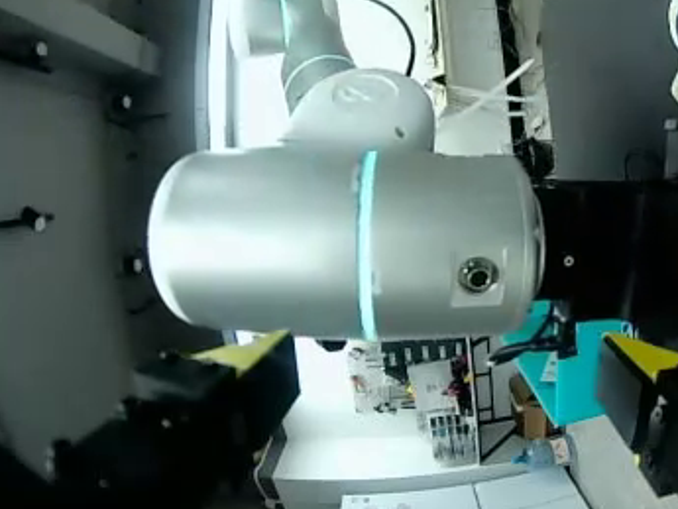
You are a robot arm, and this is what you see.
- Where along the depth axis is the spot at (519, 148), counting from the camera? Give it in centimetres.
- Roughly 296.0 centimetres.
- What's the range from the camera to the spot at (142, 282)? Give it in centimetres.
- Looks like 335.0 centimetres.
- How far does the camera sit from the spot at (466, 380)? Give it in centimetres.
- 299.3 centimetres or so.
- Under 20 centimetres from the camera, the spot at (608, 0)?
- No.
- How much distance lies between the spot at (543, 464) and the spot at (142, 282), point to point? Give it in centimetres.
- Looks like 355.8 centimetres.
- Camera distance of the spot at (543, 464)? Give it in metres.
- It's about 2.636 metres away.
